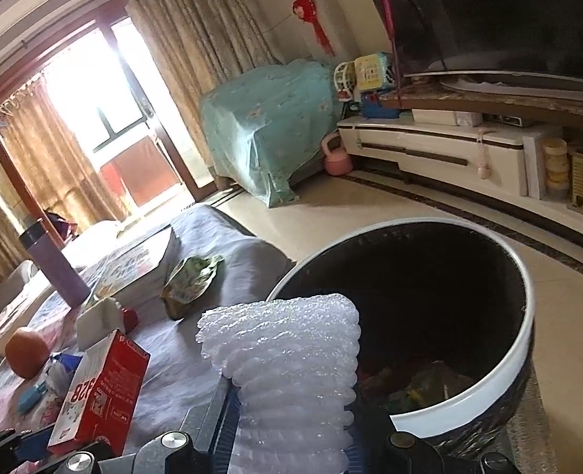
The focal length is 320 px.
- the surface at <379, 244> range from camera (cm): 28
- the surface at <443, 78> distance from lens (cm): 112
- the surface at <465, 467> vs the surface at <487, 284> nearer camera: surface at <465, 467>
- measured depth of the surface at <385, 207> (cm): 134
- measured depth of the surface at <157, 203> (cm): 328
